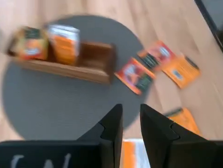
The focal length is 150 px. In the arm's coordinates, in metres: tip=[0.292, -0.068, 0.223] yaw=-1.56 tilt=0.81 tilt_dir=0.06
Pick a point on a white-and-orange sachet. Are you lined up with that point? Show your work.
White-and-orange sachet: pixel (132, 150)
Spot straight below the gripper: (129, 143)
Error right in the image ≈ 0.006 m
Error up in the image ≈ -0.014 m
Image right, in the arm's axes = (cos(yaw), sin(yaw)) = (cos(-1.56), sin(-1.56)) = (0.011, -1.000)
Image up, in the arm's axes = (-sin(yaw), cos(yaw)) = (1.000, 0.011)
Move = error right × image right + error up × image up = 0.006 × (0.011, -1.000) + (-0.014) × (1.000, 0.011) = (-0.014, -0.006) m
New position = tip + move = (0.292, -0.068) + (-0.014, -0.006) = (0.278, -0.074) m
Length of the move = √((-0.014)² + (-0.006)²) = 0.015 m
Lined up (within 0.02 m)? 0.015 < 0.02, so yes
